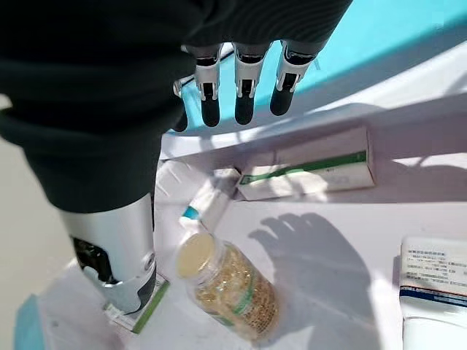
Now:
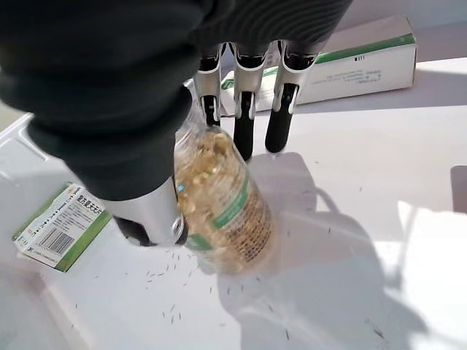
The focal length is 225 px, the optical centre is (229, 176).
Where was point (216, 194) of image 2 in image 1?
[232, 288]
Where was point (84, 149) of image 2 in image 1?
on the gripper
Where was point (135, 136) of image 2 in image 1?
on the gripper
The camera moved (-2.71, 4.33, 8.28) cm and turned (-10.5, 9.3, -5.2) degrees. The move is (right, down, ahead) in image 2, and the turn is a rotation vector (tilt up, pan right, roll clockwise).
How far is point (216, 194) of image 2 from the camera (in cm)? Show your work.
Same point in image 1: (232, 288)
Lens distortion: small
Corrected for the turn = (232, 288) rotated by (10.5, -9.3, 5.2) degrees = (188, 240)
Shift in y = 240 − 194 = 46 px
Pixels from centre = 240 − 176 = 64 px
Depth = (focal length × move down − pixels from centre × move ahead) / shift = (225 × 4.33 − 64 × 8.28) / 46 = (974.25 − 529.92) / 46 = 444.33 / 46 = 9.7 cm
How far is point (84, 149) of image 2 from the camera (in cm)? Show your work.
Same point in image 1: it moves with the camera, so can't triangulate
Depth ≈ 4.7 cm
